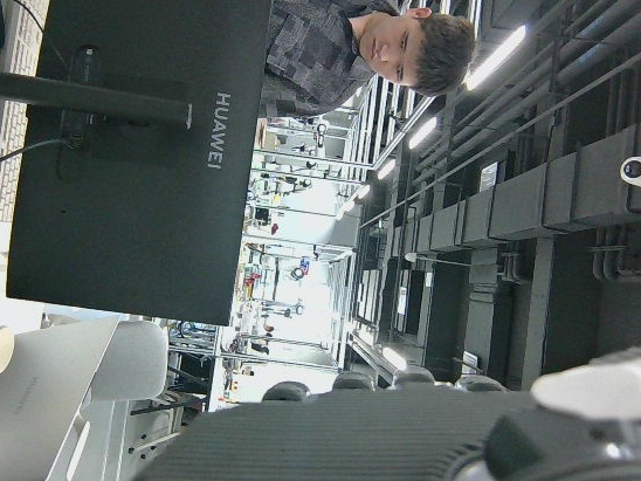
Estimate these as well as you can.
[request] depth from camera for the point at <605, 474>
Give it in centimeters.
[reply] It's 6.6cm away.
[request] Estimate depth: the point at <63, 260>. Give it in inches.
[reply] That's 28.9in.
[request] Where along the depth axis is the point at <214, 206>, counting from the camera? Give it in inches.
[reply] Estimated at 29.0in.
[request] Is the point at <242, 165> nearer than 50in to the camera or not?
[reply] Yes
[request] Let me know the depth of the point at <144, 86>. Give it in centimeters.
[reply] About 74.3cm.
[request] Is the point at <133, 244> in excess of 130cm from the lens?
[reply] No
